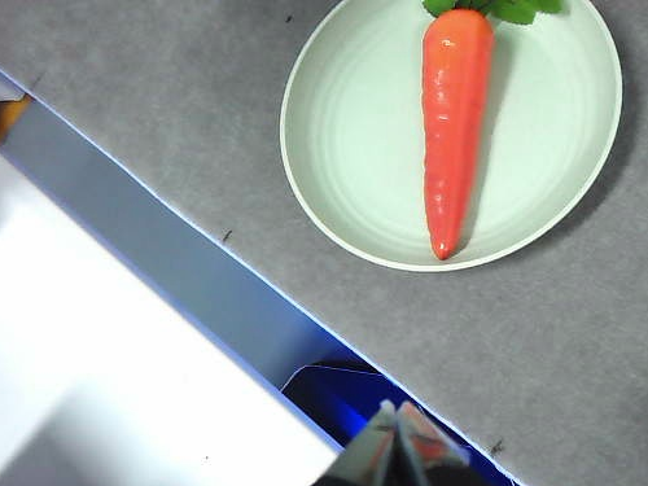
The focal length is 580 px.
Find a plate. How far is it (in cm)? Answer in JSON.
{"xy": [351, 109], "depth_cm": 37.8}
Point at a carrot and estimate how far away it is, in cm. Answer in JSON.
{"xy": [458, 44], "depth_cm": 32.5}
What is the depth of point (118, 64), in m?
0.44
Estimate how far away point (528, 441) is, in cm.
31.6
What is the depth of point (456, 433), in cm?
34.0
